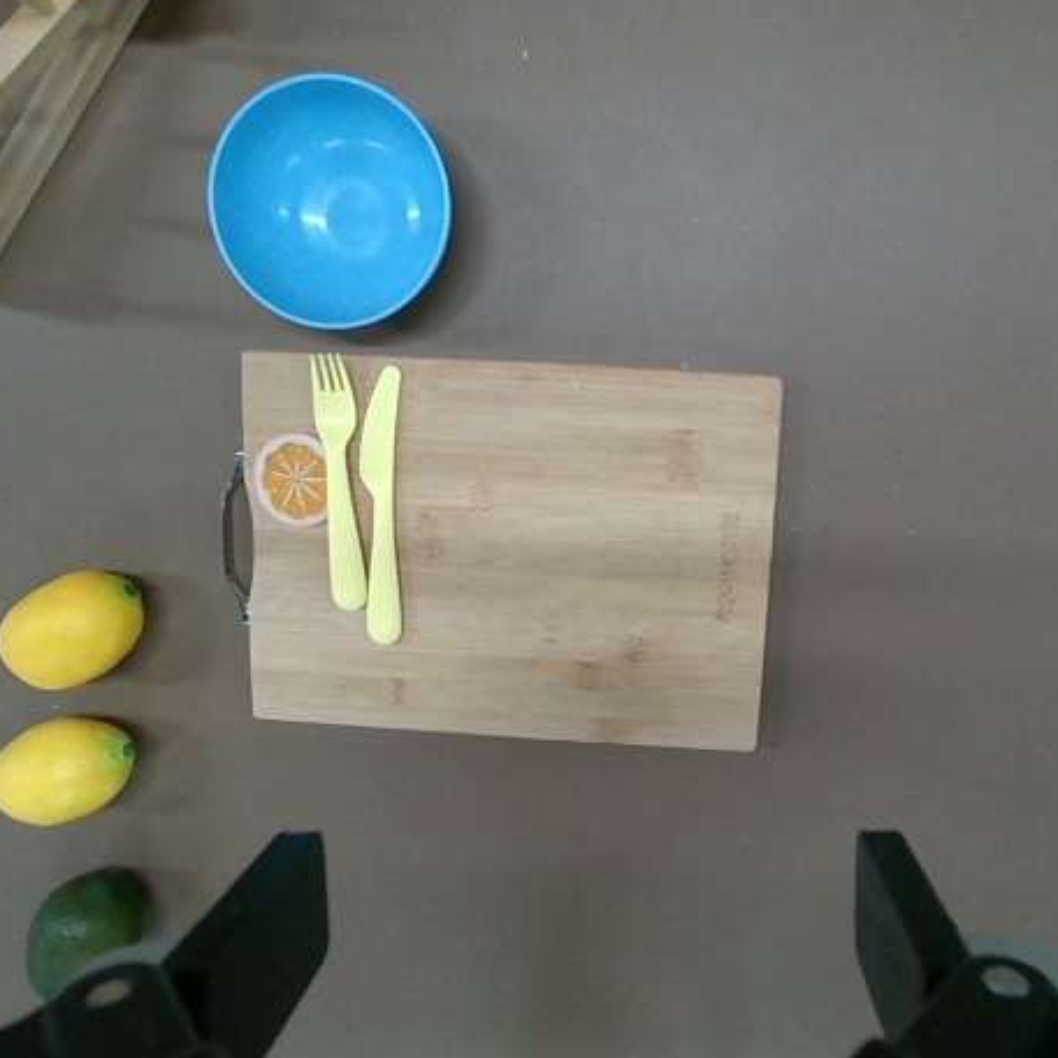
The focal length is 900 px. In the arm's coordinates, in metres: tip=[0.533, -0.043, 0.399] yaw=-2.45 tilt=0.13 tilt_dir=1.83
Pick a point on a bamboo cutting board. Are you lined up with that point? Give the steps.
Bamboo cutting board: pixel (574, 553)
Going straight down, the gripper lands at: (666, 485)
Error right in the image ≈ -0.057 m
Error up in the image ≈ -0.041 m
Image right, in the arm's axes = (cos(yaw), sin(yaw)) = (cos(-2.45), sin(-2.45)) = (-0.770, -0.638)
Image up, in the arm's axes = (-sin(yaw), cos(yaw)) = (0.638, -0.770)
Move = error right × image right + error up × image up = -0.057 × (-0.770, -0.638) + (-0.041) × (0.638, -0.770) = (0.018, 0.068) m
Target = tip + move = (0.533, -0.043) + (0.018, 0.068) = (0.551, 0.025) m
Length of the move = √(0.018² + 0.068²) = 0.070 m
Lined up (within 0.02 m)? 0.070 ≥ 0.02, so no
